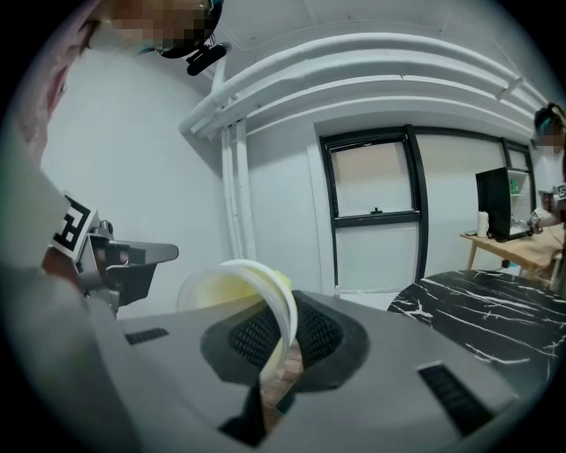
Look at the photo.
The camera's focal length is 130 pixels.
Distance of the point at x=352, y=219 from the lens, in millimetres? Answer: 1228 millimetres
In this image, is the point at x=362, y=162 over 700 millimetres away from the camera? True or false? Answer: True
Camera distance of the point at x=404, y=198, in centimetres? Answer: 103.8 centimetres
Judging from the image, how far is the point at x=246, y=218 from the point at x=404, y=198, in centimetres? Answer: 151.3 centimetres
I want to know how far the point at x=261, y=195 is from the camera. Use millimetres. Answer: 1264 millimetres
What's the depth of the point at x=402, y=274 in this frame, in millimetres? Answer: 1091 millimetres
